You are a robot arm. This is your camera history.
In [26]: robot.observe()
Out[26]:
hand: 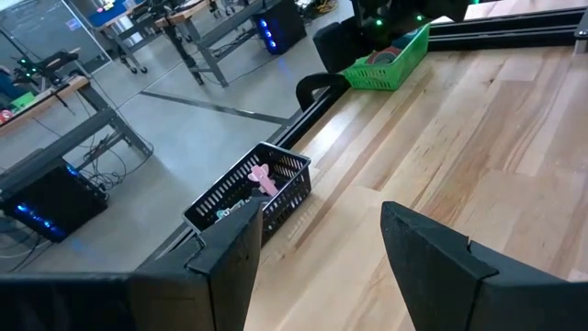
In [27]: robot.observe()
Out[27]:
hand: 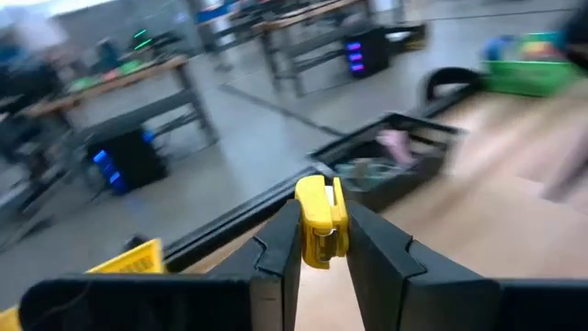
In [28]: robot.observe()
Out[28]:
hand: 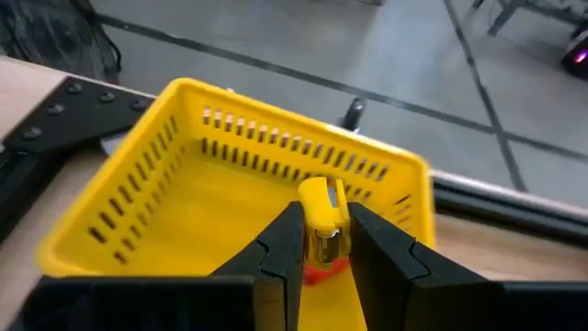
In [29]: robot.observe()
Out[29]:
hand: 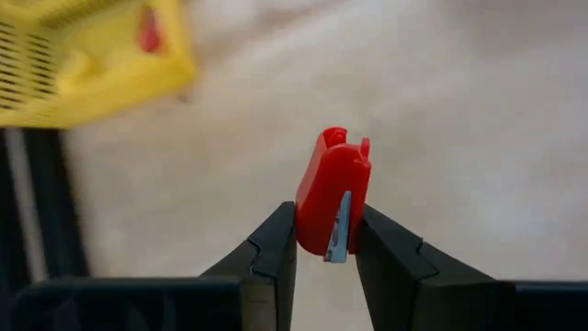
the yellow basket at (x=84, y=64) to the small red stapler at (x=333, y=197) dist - 0.8 ft
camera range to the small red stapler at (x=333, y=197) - 0.3 ft
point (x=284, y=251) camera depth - 0.2 ft
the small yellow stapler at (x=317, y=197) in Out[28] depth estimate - 0.3 ft
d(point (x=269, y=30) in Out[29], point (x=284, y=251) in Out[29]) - 0.6 ft
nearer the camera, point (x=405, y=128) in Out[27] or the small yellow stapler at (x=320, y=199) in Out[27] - the small yellow stapler at (x=320, y=199) in Out[27]
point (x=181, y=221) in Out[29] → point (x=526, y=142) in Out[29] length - 0.8 ft
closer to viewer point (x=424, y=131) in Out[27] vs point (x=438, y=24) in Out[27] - point (x=424, y=131) in Out[27]
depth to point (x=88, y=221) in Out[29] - 0.8 ft
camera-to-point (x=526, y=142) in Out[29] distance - 0.6 ft
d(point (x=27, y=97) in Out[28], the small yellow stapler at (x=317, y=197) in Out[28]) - 0.7 ft
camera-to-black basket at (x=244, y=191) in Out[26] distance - 1.4 ft
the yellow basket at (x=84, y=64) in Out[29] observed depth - 0.8 ft
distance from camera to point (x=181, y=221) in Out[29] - 0.7 ft
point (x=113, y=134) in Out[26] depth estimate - 9.3 ft
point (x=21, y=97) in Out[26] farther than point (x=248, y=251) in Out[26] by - 7.8 ft
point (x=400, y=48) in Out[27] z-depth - 12.3 ft
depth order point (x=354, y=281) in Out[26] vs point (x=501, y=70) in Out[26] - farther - point (x=501, y=70) in Out[26]
